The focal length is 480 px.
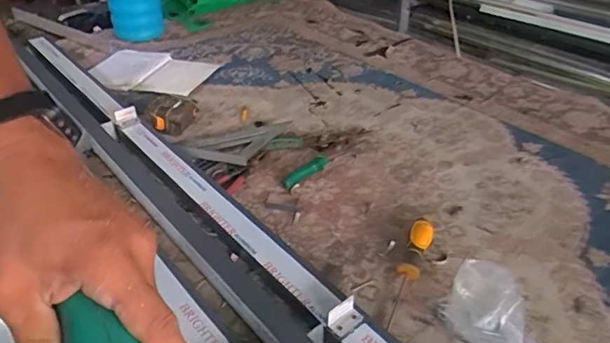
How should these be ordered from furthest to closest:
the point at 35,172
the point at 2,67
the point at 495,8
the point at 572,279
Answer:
the point at 495,8 → the point at 572,279 → the point at 2,67 → the point at 35,172

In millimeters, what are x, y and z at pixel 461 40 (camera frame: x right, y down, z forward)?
(695, -580, 2144)

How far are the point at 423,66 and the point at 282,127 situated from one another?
49.5cm

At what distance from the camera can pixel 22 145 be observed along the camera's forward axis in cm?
28.3

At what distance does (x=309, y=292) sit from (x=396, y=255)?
6.17 inches

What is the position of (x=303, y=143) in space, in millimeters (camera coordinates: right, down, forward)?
(-2, -54, 925)

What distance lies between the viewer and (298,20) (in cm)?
158.5

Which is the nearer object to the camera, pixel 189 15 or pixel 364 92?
pixel 364 92

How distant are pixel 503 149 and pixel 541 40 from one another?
1.09 meters

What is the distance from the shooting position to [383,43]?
1426mm

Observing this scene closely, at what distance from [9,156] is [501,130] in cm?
91.6

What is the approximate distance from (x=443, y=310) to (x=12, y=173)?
501mm

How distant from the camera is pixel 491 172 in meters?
0.86

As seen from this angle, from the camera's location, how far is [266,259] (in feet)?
2.07

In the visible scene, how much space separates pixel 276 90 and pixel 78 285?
91.2 cm

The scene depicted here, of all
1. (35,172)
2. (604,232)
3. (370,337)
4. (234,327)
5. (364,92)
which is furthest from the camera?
(364,92)

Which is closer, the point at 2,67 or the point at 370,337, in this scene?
the point at 2,67

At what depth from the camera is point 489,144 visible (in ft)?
3.07

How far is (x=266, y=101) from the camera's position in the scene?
109.7cm

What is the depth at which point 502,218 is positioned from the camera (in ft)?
2.49

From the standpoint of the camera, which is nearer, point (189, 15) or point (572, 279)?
point (572, 279)

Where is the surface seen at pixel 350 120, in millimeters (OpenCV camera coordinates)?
(98, -109, 1027)

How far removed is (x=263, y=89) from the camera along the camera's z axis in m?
1.13
